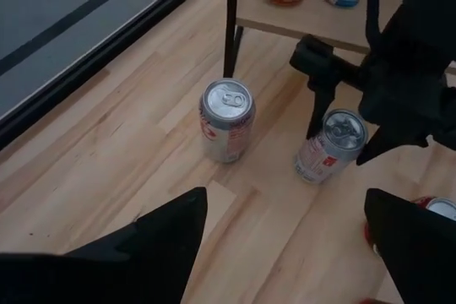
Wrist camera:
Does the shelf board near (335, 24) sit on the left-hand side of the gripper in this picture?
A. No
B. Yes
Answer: A
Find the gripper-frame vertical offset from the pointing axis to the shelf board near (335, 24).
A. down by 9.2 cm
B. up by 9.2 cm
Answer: B
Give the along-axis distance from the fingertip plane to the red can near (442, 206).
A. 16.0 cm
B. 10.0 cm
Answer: A
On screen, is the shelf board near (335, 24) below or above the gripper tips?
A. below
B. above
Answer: B
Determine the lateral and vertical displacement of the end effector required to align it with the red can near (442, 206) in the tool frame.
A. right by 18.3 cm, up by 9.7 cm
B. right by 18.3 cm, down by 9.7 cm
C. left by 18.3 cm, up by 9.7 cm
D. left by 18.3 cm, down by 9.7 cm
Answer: B
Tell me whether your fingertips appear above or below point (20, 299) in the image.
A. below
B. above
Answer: B
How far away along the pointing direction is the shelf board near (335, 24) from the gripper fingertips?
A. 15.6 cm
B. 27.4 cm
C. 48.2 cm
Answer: B
